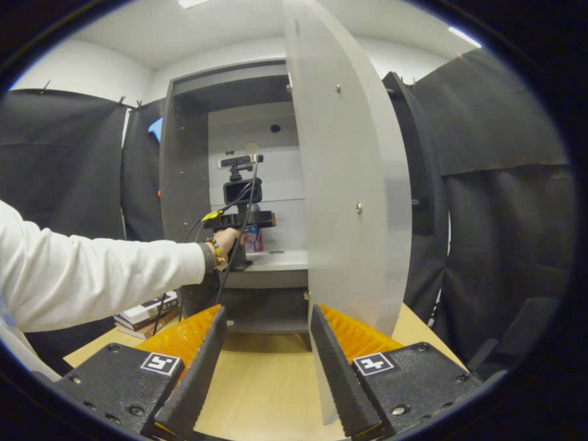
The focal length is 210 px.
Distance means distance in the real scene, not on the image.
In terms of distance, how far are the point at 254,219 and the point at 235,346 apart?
18.00 inches

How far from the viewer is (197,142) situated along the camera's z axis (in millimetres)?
634

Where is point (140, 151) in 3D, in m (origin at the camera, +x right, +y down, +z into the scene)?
(-0.882, -0.477, 0.925)

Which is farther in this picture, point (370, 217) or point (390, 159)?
point (370, 217)

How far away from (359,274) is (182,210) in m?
0.543

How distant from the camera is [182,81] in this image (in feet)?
1.421

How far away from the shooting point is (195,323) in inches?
4.24

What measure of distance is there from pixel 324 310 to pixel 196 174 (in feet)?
2.142

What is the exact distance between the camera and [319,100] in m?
0.180

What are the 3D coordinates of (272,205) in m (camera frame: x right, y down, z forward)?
(-0.077, -0.061, 0.748)

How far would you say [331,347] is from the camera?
9.1 cm

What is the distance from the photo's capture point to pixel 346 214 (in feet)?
0.510

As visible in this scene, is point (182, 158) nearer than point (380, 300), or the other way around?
point (380, 300)

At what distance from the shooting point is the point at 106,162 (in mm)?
777

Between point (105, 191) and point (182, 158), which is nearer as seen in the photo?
point (182, 158)

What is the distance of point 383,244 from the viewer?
9.7 cm

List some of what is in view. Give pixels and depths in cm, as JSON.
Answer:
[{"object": "pale wooden table", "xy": [267, 384], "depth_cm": 35.2}, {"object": "open grey cabinet door", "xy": [351, 184], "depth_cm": 13.8}]

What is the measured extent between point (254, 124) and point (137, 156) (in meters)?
0.785
